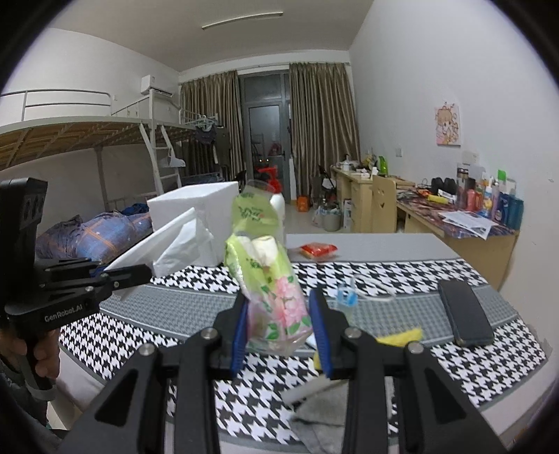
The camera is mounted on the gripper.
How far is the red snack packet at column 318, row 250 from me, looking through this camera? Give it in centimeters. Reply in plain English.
From where the picture was taken, the red snack packet at column 318, row 250 is about 45.4 cm away.
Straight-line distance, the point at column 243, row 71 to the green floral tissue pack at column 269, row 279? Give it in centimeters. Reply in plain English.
The distance from the point at column 243, row 71 to the green floral tissue pack at column 269, row 279 is 446.2 cm.
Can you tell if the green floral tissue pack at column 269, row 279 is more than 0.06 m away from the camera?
yes
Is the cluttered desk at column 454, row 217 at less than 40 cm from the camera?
no
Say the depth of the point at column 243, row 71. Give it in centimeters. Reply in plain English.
In this image, the depth of the point at column 243, row 71 is roughly 313.1 cm.
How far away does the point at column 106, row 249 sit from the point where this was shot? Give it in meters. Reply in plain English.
Relative to the camera, the point at column 106, row 249 sits at a depth of 1.035 m.
